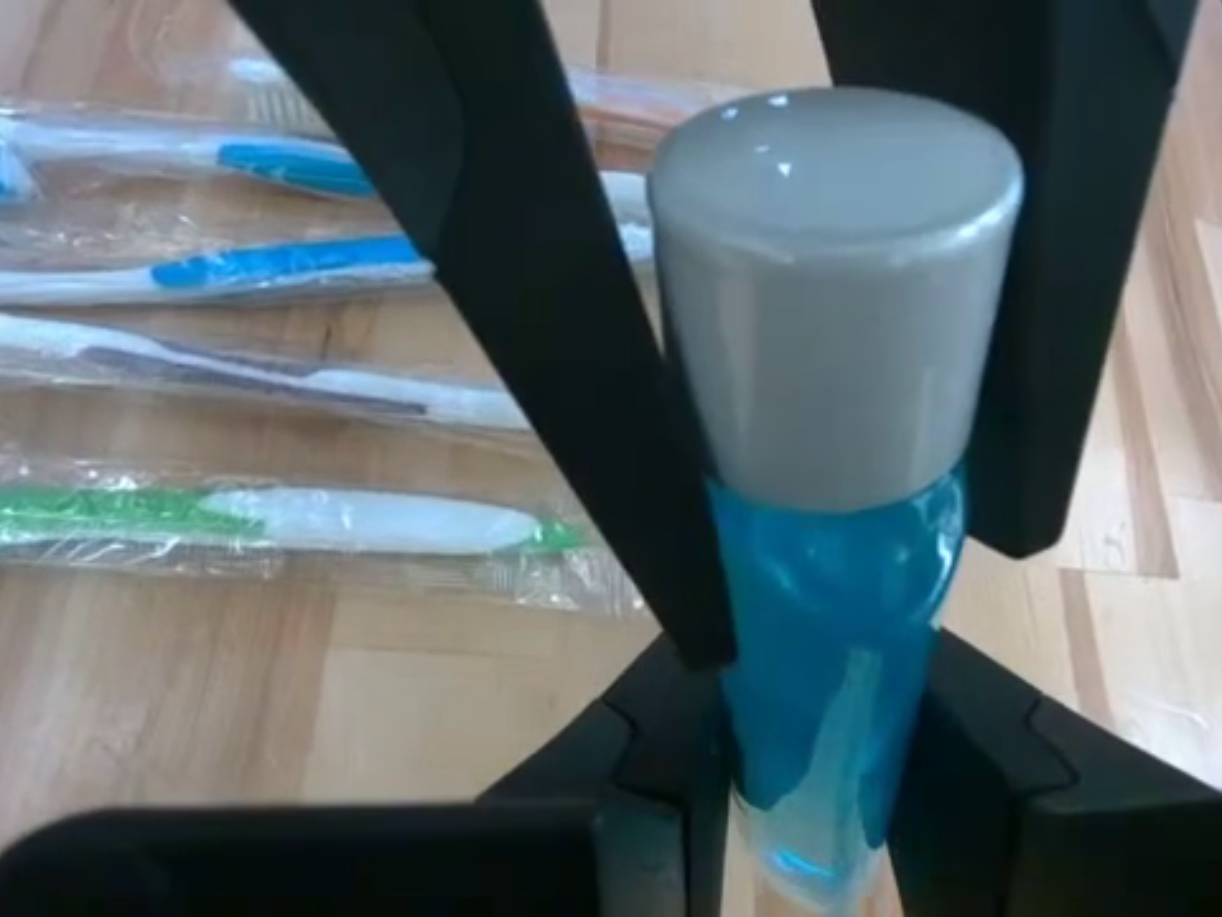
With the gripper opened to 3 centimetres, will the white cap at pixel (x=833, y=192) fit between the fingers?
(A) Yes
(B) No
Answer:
A
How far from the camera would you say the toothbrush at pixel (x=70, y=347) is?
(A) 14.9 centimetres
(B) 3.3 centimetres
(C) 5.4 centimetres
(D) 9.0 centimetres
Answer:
A
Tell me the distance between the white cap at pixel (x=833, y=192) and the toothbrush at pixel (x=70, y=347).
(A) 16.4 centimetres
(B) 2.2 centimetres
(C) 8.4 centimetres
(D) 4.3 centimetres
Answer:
A
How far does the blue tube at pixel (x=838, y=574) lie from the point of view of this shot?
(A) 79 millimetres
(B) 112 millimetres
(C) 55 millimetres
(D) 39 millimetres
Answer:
C
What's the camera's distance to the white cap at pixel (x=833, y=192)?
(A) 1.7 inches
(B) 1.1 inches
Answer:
A
